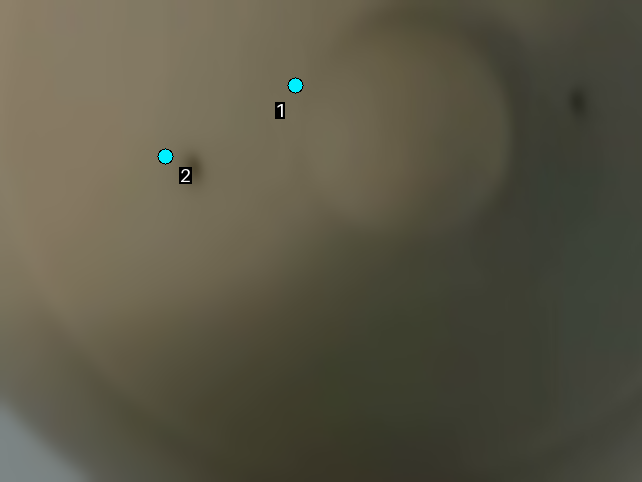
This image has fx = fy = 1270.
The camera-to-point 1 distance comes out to 3.9 in.
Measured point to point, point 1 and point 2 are 0.5 in apart.
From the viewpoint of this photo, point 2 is 4.0 in away.
